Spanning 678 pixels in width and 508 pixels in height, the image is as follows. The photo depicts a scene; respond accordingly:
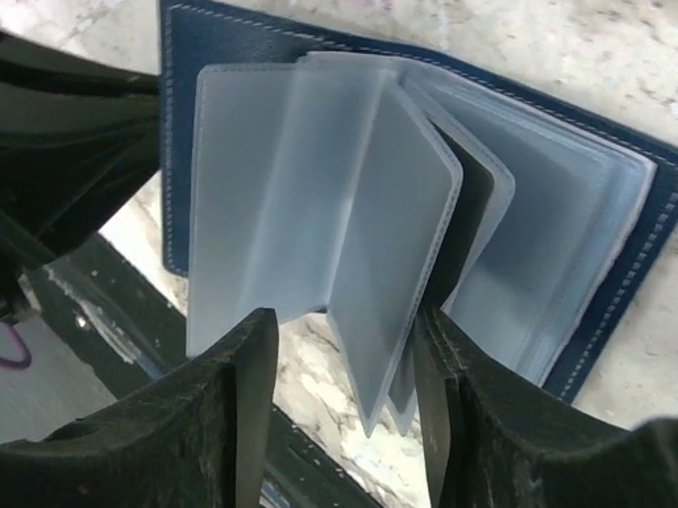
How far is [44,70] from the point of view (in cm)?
16.9

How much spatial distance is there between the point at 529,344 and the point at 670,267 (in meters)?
0.045

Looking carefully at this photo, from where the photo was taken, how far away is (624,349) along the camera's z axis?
16.1 cm

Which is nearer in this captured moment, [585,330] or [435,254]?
[435,254]

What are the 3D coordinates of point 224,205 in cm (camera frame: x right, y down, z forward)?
(-3.2, -1.3, 16.1)

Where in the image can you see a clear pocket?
(390,230)

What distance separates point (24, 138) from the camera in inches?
5.91

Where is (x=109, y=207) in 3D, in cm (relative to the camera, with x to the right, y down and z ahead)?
(-8.3, -1.7, 21.1)

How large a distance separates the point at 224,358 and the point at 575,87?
0.109 meters

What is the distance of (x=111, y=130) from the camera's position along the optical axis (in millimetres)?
181

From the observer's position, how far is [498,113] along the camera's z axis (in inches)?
5.93

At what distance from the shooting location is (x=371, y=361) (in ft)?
0.546

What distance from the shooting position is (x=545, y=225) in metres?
0.152

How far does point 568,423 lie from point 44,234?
17.6 cm

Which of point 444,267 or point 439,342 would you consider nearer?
point 439,342

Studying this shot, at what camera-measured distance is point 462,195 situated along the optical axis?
13.3 cm

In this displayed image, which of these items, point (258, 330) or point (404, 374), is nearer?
point (258, 330)

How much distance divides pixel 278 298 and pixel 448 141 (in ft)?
0.259
